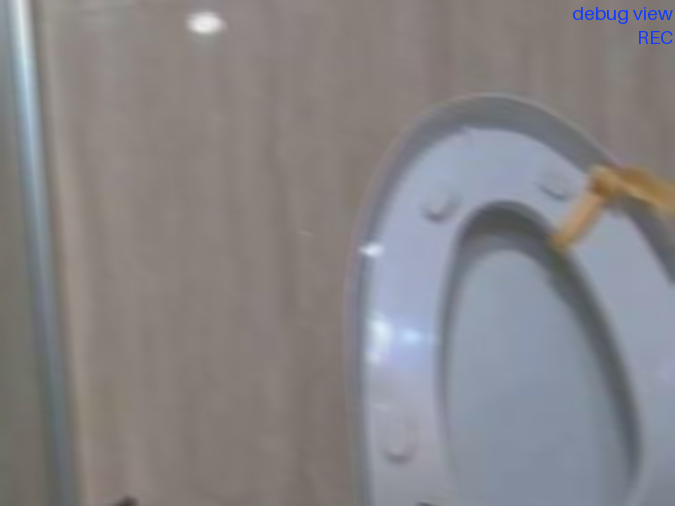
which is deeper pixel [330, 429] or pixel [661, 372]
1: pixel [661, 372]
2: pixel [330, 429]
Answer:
2
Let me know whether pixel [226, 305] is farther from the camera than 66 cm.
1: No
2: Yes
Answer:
2
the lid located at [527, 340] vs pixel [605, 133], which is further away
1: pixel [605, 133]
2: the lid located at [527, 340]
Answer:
1
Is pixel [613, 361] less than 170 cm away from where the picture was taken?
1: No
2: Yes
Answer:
2
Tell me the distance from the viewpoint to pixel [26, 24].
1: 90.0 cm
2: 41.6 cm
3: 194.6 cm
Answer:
1
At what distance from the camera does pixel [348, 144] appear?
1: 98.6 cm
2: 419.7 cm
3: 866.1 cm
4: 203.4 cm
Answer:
1
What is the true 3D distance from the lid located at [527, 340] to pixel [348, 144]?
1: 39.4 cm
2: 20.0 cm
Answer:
1
